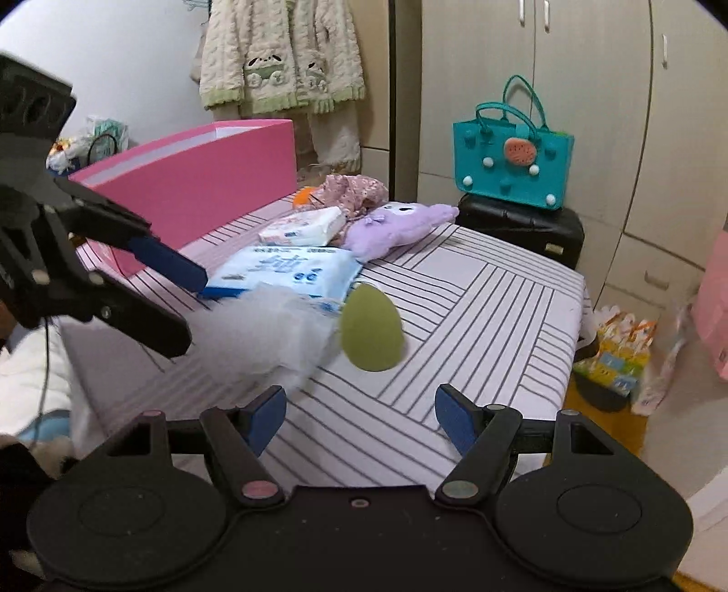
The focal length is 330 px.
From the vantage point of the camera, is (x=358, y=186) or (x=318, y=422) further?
(x=358, y=186)

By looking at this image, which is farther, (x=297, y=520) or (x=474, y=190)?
(x=474, y=190)

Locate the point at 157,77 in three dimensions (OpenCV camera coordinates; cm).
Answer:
(-87.9, -103.7, 100.4)

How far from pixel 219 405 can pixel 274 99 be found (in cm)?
99.9

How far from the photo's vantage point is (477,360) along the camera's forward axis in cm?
21.5

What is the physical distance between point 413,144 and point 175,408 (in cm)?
135.3

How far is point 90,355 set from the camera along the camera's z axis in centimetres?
21.2

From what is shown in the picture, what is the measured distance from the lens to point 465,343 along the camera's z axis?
0.23m

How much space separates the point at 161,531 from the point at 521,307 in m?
0.28

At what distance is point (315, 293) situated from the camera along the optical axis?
0.24 meters

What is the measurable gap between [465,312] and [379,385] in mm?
99

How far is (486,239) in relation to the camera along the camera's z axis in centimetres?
35.5

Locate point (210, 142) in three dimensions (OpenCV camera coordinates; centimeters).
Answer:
(-16.8, -19.6, 32.3)

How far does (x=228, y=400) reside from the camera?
189 millimetres

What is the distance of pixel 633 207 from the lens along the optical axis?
2.325 ft

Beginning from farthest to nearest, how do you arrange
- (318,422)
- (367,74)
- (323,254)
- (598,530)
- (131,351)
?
(367,74), (323,254), (131,351), (318,422), (598,530)

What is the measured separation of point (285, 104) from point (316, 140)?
31.4 centimetres

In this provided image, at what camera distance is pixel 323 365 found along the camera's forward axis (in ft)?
0.70

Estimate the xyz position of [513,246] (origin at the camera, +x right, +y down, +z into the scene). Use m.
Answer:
(0.172, -0.078, 0.346)

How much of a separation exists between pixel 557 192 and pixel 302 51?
885 mm

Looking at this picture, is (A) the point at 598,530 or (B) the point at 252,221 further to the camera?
(B) the point at 252,221

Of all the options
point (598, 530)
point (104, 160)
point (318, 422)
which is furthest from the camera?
point (104, 160)

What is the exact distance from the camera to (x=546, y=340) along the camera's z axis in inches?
9.07
